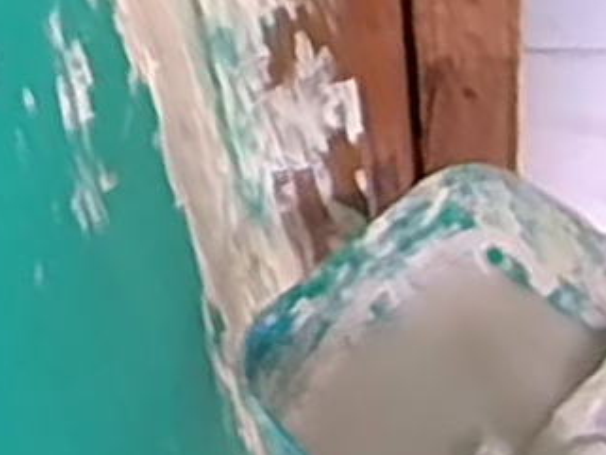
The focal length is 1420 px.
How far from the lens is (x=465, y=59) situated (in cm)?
64.5

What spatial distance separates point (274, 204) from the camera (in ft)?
1.86

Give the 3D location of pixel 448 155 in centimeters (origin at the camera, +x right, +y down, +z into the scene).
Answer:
(7.1, -3.5, 68.7)

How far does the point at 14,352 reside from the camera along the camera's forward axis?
339mm

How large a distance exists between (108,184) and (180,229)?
0.09m

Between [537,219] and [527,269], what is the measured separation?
0.091 feet

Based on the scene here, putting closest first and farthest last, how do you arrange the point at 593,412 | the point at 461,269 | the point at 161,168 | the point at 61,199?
the point at 61,199
the point at 161,168
the point at 593,412
the point at 461,269

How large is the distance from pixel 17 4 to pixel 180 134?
148 millimetres

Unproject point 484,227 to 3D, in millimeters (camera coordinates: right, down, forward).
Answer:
(72, 0, 560)

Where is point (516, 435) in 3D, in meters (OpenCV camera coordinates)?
(0.080, 0.078, 0.526)

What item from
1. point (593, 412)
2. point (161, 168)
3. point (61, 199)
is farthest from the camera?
point (593, 412)

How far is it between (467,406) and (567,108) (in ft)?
4.96

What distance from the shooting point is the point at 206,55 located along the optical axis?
49.7 cm

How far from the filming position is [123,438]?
0.44 metres

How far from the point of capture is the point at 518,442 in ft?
1.72

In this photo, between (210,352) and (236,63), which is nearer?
(236,63)

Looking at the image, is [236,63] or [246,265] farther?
[246,265]

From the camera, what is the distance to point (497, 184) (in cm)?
54.6

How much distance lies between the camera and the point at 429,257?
1.834 ft

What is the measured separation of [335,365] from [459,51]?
169 mm

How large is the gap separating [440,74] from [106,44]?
0.28 meters

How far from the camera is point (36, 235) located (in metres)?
0.35
